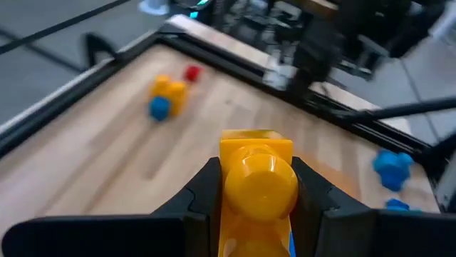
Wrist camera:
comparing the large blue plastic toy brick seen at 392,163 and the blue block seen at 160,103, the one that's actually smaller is the blue block.
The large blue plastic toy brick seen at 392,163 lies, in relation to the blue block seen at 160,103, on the right side of it in the image.
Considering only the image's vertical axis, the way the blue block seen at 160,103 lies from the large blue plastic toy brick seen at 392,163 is up.
